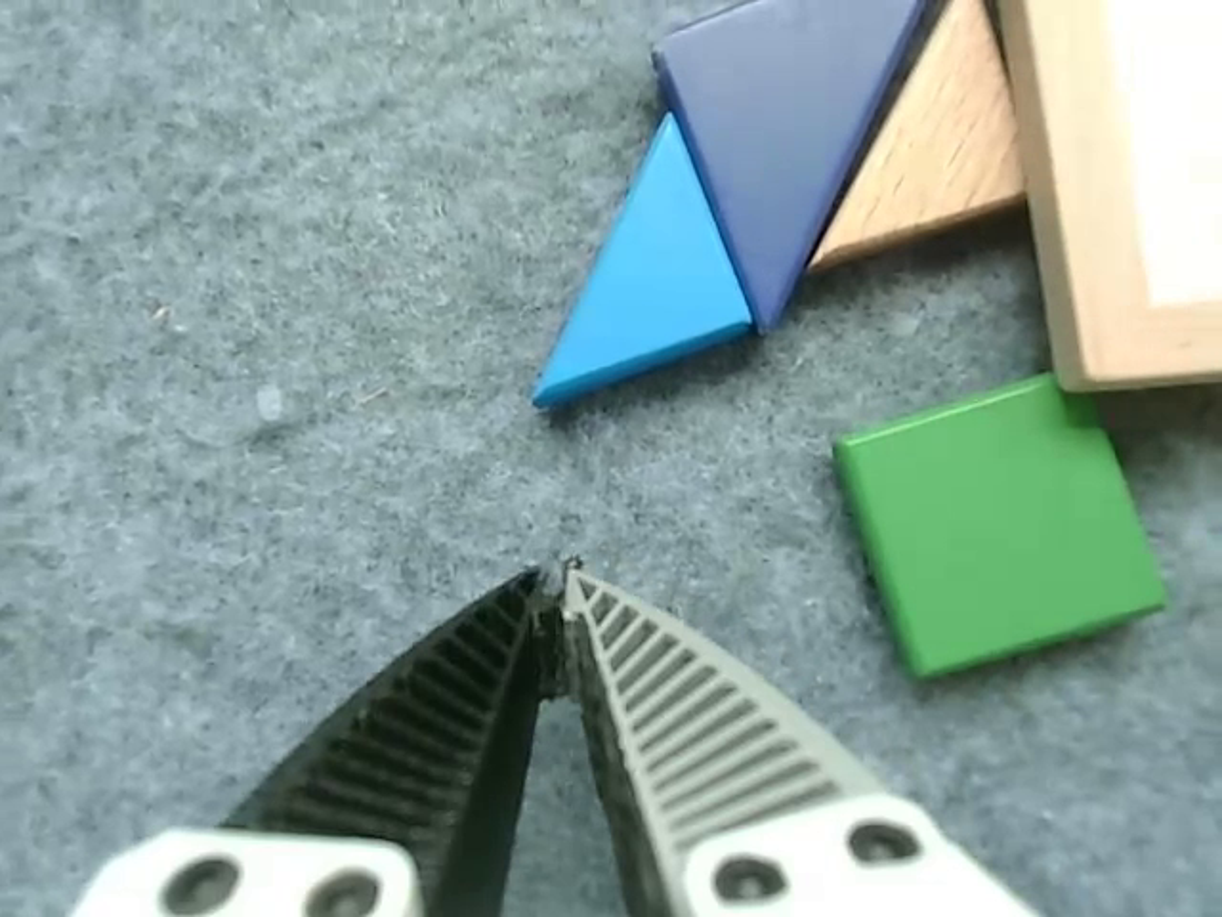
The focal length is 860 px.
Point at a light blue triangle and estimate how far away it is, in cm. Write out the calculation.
Position in the image: (657, 289)
Edges: (597, 258), (746, 329)
Apparent size = √((746 − 597)² + (329 − 258)²) = 165 px
Actual size ≈ 2.4 cm
Depth = focal length × actual size ÷ apparent size = 860 × 2.4 ÷ 165 = 12.5 cm
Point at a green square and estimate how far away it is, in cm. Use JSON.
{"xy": [993, 522], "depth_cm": 11.8}
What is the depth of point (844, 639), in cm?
12.9
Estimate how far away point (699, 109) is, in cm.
12.6
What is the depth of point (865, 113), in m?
0.124
